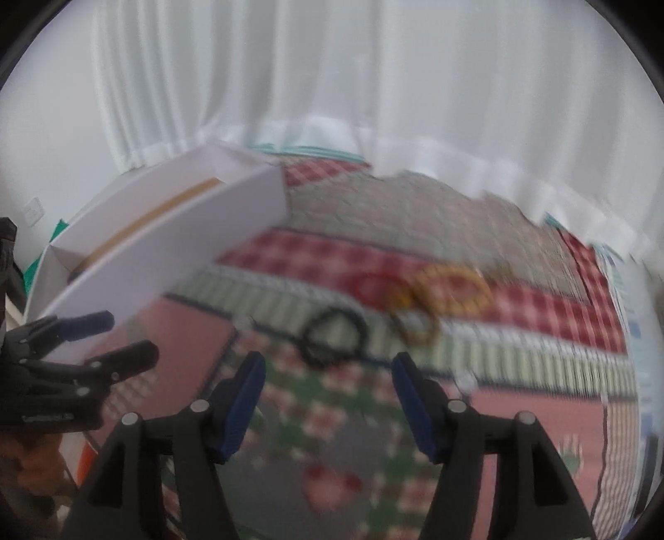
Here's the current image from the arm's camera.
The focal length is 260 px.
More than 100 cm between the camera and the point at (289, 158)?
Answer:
No.
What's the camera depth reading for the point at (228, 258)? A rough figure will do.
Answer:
Around 34 cm.
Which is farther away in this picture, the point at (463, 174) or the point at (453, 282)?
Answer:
The point at (463, 174).
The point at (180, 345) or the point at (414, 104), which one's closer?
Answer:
The point at (180, 345).
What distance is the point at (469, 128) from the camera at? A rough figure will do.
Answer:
Around 35 cm.
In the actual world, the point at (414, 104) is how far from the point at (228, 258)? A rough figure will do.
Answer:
Around 43 cm.
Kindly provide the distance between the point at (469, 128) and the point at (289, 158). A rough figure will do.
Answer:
Around 42 cm.
